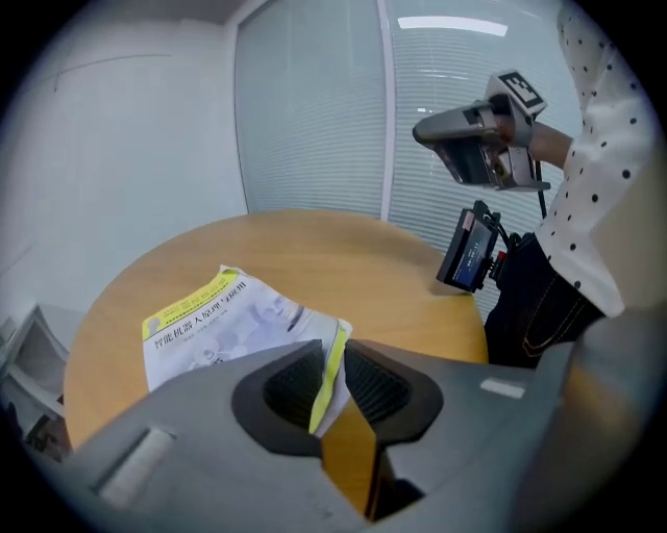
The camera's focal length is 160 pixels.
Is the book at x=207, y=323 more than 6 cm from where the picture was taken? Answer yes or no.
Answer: Yes.
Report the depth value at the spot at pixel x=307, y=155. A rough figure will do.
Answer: 73 cm.
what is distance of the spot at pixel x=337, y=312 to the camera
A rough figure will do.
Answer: 20 cm.
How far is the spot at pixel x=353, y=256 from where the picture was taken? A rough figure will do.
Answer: 32 cm.
